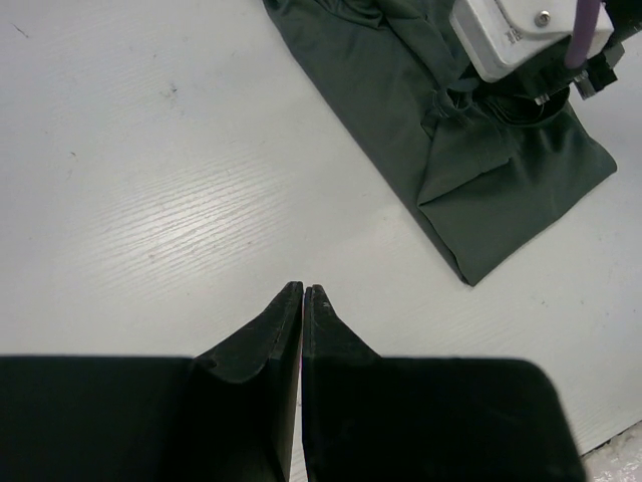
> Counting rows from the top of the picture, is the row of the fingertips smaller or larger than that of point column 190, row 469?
smaller
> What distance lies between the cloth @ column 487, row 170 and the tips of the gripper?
253 mm
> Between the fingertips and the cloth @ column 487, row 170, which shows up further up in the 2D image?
the cloth @ column 487, row 170
